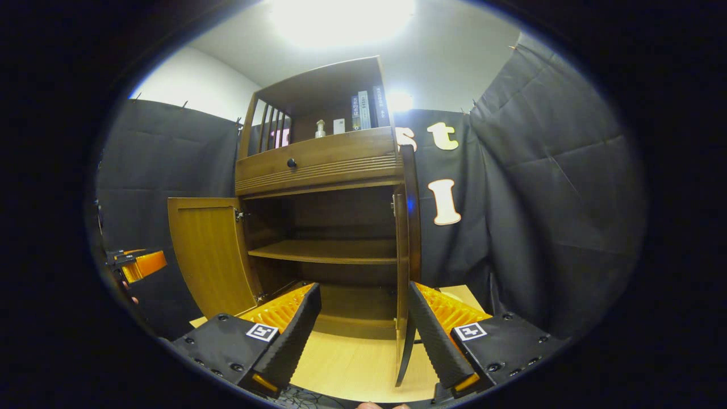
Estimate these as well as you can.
From the viewpoint of this photo, pixel (x=309, y=75) is 51.6 cm away.
For pixel (x=258, y=90) versus pixel (x=363, y=261), the deeper object is pixel (x=258, y=90).
With pixel (x=242, y=283) set to zero depth, pixel (x=441, y=135) sits at 57.7 cm.
The distance from the camera to pixel (x=432, y=172) is 104.0 cm.
Measured from the camera, pixel (x=437, y=160) is 104.5 cm away.
